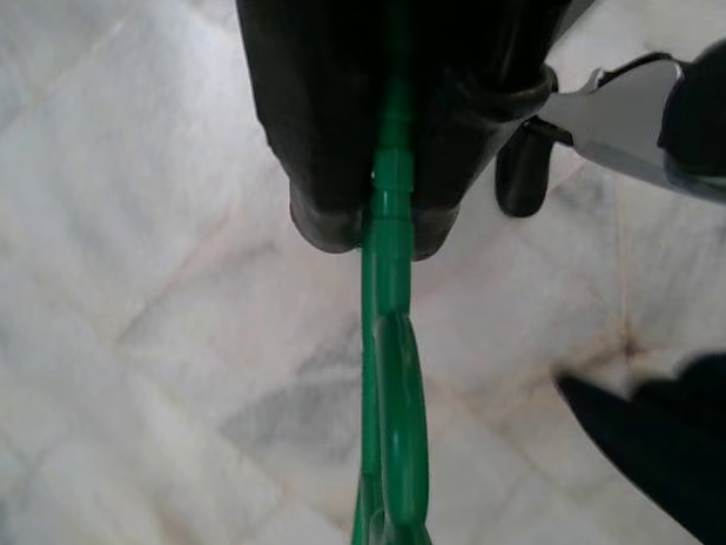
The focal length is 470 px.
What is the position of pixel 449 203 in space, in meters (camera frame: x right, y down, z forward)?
(0.015, -0.012, 0.081)

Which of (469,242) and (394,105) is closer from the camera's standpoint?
(394,105)

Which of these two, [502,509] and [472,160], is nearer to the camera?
[472,160]

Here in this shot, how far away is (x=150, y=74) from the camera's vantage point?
596mm

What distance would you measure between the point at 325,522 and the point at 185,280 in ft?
1.305

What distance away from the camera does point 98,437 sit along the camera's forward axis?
25.00 inches

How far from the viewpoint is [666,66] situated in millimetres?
345

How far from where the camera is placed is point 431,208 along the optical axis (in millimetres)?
80

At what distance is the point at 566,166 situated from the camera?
63.4 centimetres

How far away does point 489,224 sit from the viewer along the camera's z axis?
0.634 m

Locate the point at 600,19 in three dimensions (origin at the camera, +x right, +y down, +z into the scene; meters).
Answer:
(0.313, -0.334, 0.619)

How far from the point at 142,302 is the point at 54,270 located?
123 millimetres

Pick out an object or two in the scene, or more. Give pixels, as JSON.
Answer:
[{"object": "green hanger", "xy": [388, 381]}]

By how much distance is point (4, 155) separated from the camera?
59.9cm

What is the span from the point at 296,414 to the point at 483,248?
1.130 ft

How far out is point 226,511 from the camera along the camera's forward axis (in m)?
0.654

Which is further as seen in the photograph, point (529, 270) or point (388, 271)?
point (529, 270)

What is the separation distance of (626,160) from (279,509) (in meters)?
0.612
